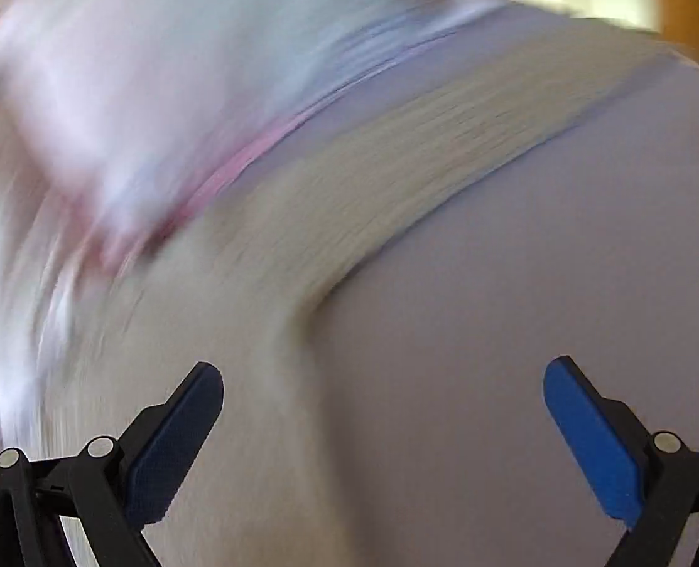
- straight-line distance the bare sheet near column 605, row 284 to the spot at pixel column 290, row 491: 0.193 metres
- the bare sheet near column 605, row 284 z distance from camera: 0.152 metres
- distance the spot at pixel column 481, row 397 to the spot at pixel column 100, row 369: 0.378 metres
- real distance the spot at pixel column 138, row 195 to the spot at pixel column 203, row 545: 0.313 metres
